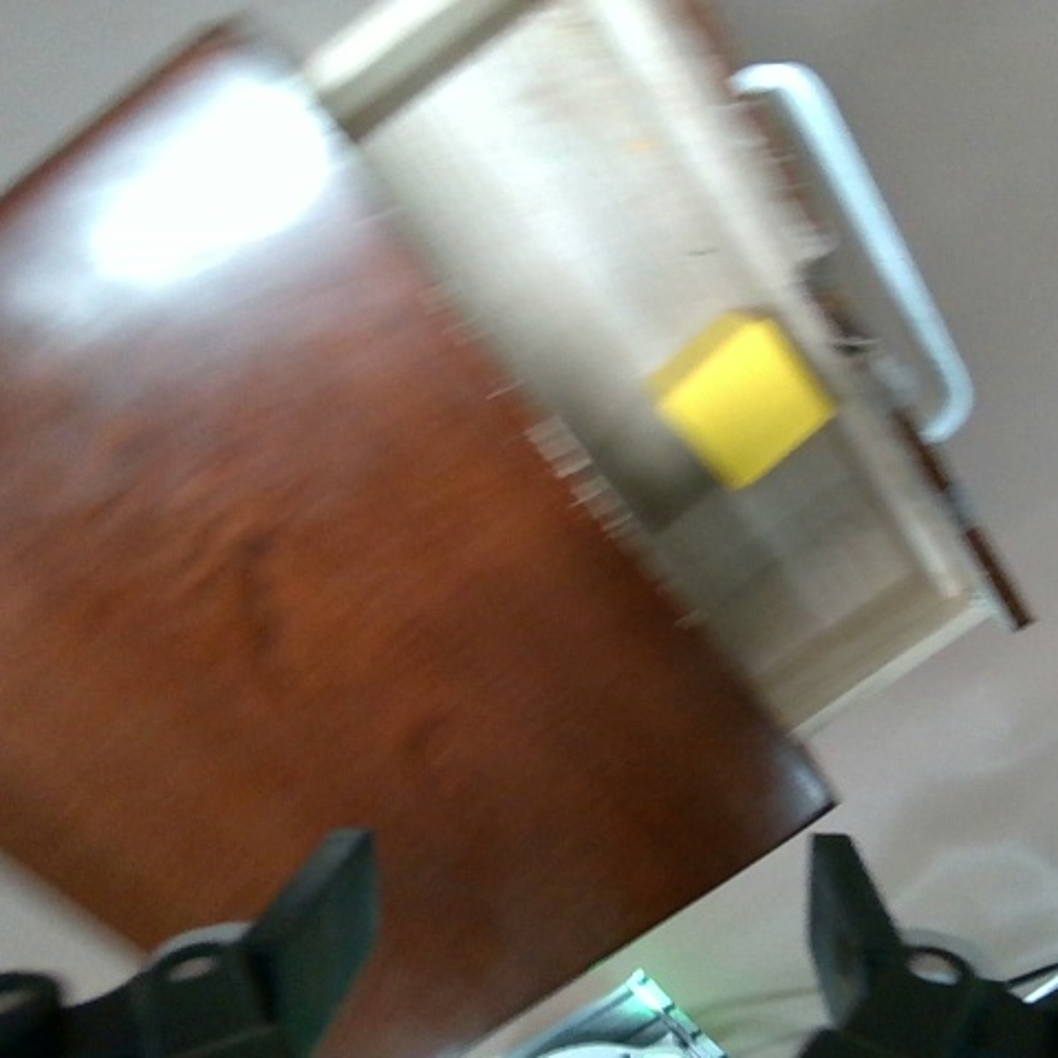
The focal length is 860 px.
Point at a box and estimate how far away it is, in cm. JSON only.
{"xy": [265, 554], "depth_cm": 28.2}
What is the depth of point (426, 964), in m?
0.352
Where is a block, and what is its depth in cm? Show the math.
Position in the image: (746, 397)
Edge pixels: (694, 339), (788, 453)
Size in the image = √((788 - 694)² + (453 - 339)²) = 148 px
Actual size ≈ 6.1 cm
Depth = focal length × actual size / size in the image = 860 × 6.1 / 148 = 35.4 cm
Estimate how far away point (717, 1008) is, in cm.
67.1
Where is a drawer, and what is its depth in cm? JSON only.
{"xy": [594, 265], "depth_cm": 35.6}
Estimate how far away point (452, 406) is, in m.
0.274
